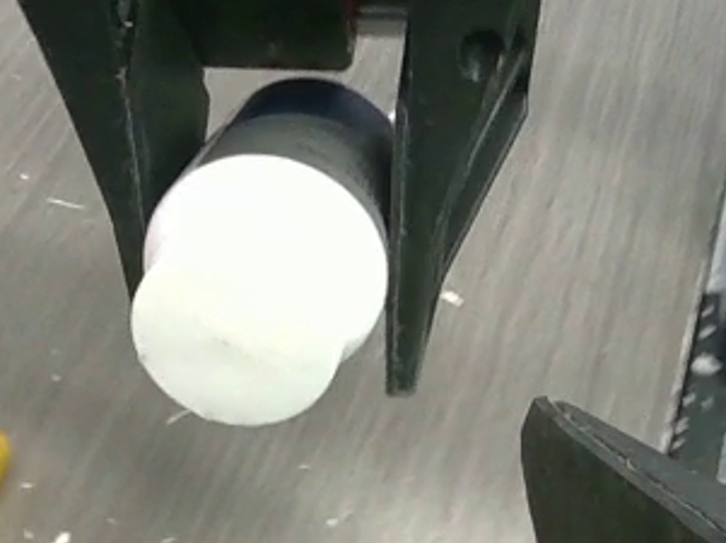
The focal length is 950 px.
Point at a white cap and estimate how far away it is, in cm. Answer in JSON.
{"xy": [261, 290], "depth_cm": 16.5}
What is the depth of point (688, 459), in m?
0.358
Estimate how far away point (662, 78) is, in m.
0.468
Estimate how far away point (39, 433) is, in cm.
35.5
